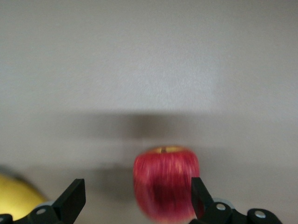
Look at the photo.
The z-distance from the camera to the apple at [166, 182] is 0.16 meters.
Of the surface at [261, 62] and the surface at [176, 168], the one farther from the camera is the surface at [261, 62].
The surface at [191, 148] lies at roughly 0.21 meters from the camera.
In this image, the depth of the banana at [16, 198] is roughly 0.19 meters.
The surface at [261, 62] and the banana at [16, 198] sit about 0.30 meters from each other.
